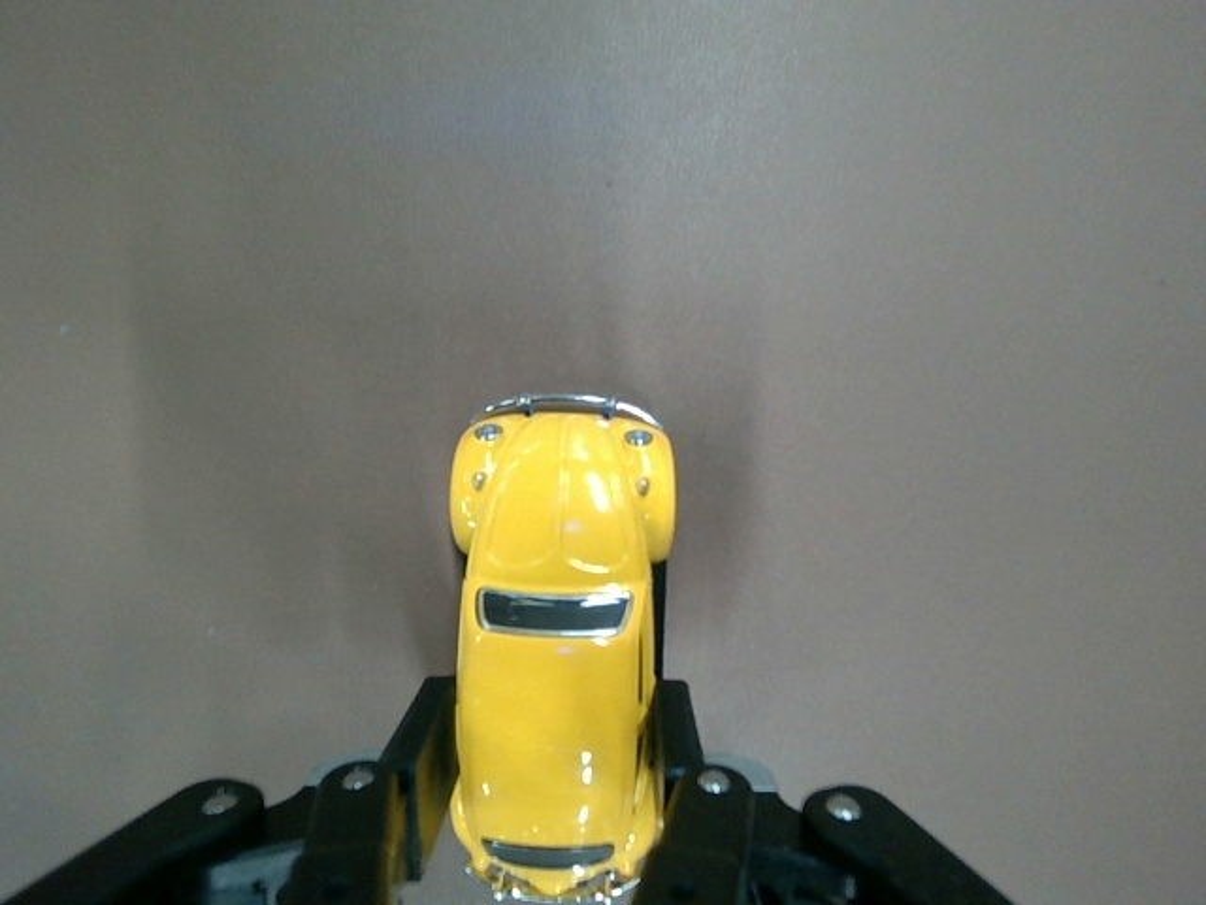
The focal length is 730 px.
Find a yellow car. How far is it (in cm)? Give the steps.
Location: (562, 479)
Edges: (458, 647), (654, 647)
Size in the image = 654 − 458 = 196 px
Real size ≈ 3.8 cm
Depth = focal length × real size ÷ size in the image = 730 × 3.8 ÷ 196 = 14.2 cm
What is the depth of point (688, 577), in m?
0.170
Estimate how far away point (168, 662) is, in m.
0.166
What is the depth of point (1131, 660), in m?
0.177
